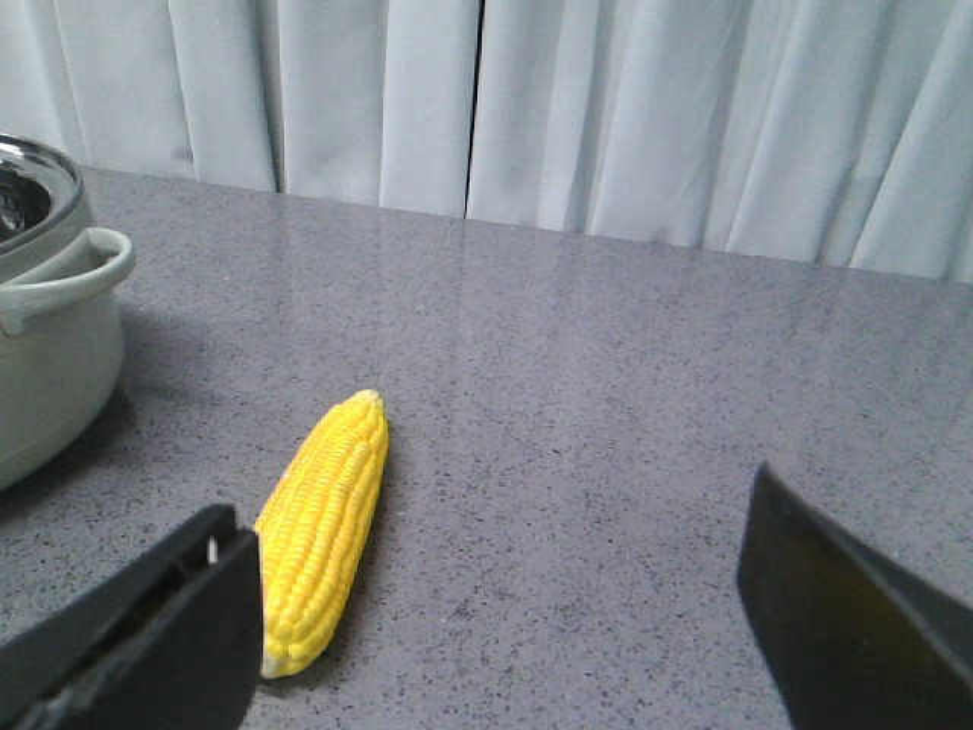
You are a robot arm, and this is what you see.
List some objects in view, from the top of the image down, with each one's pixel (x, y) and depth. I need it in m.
1. white curtain: [826, 131]; 0.676 m
2. gray pot: [61, 345]; 0.371 m
3. yellow corn cob: [313, 528]; 0.328 m

